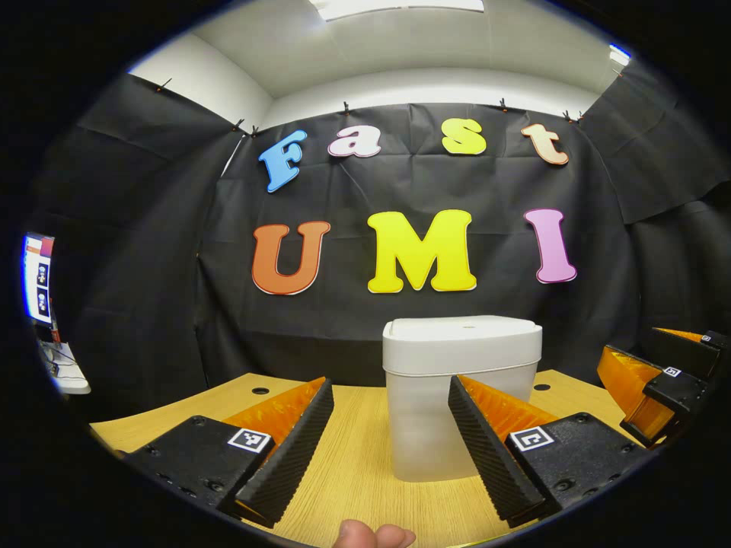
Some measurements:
depth to the white desktop bin at <422, 416> (cm):
20.4
estimated depth of the spot at pixel <268, 392> (cm):
55.1
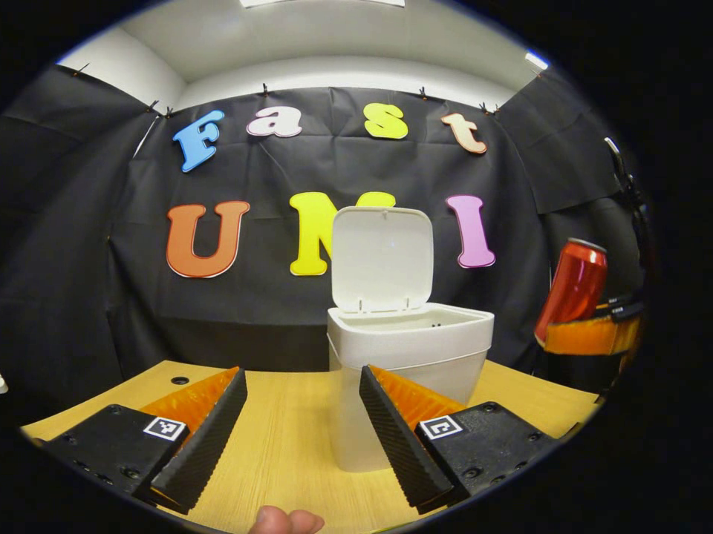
depth to the spot at pixel <413, 208> (cm):
73.4
estimated depth of the white open-lidded garbage bin at <406, 356> (cm):
19.2
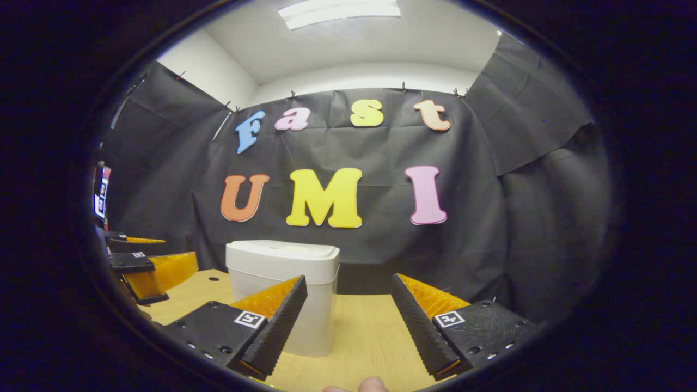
depth to the spot at pixel <319, 318> (cm):
22.5
estimated depth of the bin at <313, 305> (cm):
22.7
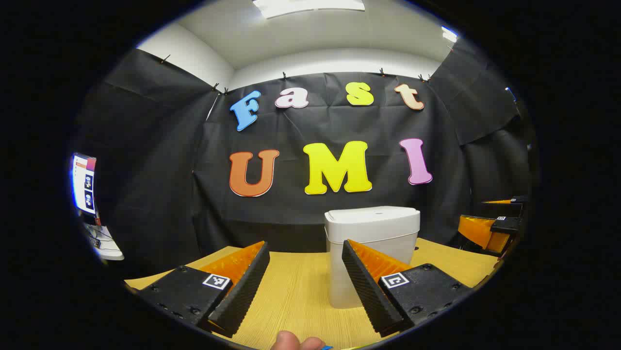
depth to the spot at pixel <200, 151> (cm):
75.5
estimated depth of the white desktop bin at <374, 228> (cm):
22.1
